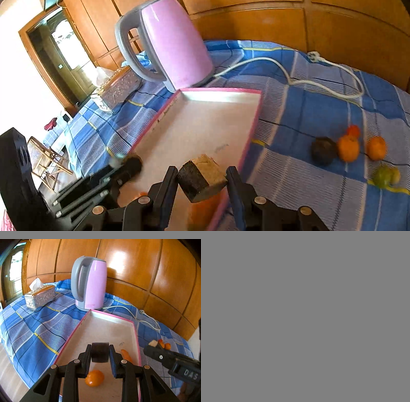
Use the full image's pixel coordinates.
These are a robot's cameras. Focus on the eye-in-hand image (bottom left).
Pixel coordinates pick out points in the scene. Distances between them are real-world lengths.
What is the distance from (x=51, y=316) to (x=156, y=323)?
0.59m

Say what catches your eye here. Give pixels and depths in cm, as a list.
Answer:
- dark cylinder (100, 352): 10.9 cm

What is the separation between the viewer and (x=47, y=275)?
0.50m

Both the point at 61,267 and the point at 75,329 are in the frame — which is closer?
the point at 75,329

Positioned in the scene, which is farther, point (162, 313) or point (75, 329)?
point (162, 313)

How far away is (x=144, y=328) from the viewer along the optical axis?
1.039 feet

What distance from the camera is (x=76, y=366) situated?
0.07 m

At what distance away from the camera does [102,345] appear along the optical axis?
0.380ft

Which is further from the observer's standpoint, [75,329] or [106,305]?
[106,305]

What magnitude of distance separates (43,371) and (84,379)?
0.10 metres

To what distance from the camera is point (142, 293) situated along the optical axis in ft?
1.36

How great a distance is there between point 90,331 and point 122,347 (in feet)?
0.38

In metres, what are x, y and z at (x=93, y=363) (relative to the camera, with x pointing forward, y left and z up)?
(0.170, 0.015, -0.091)

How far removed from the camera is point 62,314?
29.7 cm

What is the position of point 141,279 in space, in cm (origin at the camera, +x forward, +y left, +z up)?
(36.2, -26.2, 29.3)

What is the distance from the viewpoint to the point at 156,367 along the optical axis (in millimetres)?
182

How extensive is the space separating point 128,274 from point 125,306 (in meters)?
0.21

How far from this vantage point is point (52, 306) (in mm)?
345
